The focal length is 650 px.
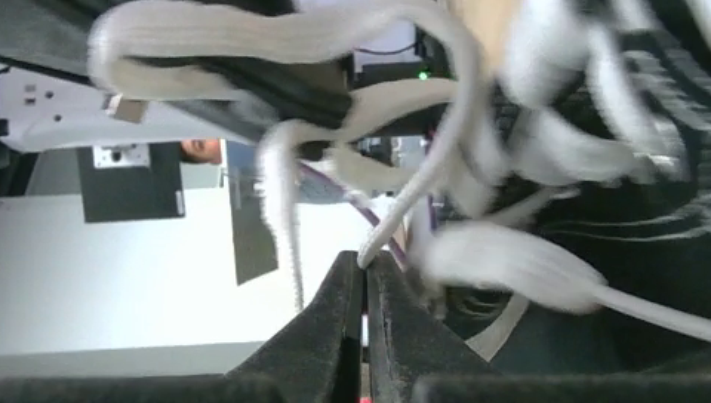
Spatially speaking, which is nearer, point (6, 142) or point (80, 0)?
point (80, 0)

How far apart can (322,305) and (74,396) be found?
72 millimetres

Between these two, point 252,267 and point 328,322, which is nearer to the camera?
point 328,322

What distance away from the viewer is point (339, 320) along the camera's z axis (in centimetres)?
9.9

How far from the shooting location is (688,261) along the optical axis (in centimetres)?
8.7

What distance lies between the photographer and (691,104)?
0.235 feet

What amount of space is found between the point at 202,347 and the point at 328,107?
10.727ft

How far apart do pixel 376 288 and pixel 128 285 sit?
350.3 cm

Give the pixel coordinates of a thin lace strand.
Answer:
(430,184)

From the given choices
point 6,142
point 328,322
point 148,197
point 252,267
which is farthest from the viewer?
point 252,267

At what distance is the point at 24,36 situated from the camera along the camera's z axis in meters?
0.131

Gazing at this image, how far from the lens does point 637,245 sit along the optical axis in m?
0.100

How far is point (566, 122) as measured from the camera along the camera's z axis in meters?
0.098

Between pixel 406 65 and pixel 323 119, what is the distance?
0.438 meters

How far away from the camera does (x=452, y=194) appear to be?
0.128 m

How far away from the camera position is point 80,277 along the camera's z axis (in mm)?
3432

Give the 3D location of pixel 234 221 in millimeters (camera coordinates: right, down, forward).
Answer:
(-277, 46, 1492)

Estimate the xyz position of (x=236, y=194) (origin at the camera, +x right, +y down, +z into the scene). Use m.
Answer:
(-0.271, -0.015, 1.480)
